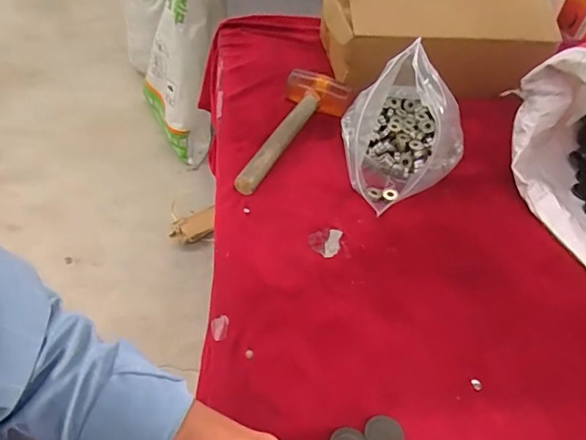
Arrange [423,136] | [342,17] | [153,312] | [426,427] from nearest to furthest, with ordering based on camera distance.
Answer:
[426,427]
[423,136]
[342,17]
[153,312]

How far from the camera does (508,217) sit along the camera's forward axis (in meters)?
0.621

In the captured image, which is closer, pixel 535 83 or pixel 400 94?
pixel 535 83

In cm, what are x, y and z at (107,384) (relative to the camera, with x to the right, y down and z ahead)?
(-13.8, 12.2, 34.3)

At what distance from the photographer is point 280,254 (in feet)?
1.777

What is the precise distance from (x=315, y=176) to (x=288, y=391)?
0.309m

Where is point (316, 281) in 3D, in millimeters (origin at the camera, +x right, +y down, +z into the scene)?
(27, 70, 534)

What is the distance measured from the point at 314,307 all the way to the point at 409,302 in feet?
0.351

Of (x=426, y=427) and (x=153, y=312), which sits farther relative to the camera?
(x=153, y=312)

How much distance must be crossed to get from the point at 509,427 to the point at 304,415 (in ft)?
0.640

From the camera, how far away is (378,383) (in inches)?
17.90

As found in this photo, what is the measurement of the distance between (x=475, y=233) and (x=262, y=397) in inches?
13.18

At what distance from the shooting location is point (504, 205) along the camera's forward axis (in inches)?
25.07

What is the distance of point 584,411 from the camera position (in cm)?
46.8

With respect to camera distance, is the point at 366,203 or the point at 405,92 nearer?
the point at 366,203

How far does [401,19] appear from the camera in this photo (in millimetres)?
799

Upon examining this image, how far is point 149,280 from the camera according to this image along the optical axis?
1436mm

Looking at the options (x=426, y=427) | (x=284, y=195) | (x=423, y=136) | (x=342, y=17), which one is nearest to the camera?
(x=426, y=427)

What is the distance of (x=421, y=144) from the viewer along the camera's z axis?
67.4cm

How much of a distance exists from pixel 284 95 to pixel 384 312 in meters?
0.413

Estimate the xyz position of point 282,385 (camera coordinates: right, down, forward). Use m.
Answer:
(-0.010, 0.156, 0.441)

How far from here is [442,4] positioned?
2.621 feet

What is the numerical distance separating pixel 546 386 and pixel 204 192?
138.0cm
